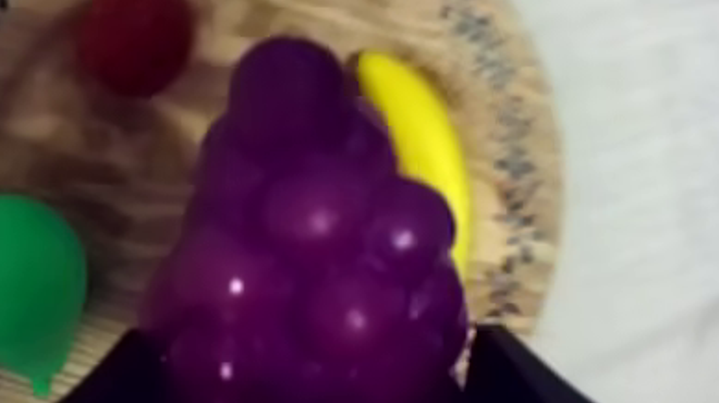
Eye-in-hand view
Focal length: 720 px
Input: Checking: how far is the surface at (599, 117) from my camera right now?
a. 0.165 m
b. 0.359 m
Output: b
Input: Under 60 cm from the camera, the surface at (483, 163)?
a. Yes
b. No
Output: a
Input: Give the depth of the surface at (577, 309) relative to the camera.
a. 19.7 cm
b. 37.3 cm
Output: b
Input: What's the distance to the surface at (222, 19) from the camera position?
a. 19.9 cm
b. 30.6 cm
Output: b
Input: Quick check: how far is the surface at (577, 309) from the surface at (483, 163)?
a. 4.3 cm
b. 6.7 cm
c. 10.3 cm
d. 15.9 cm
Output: c
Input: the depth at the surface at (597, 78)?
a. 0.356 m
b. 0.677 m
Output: a
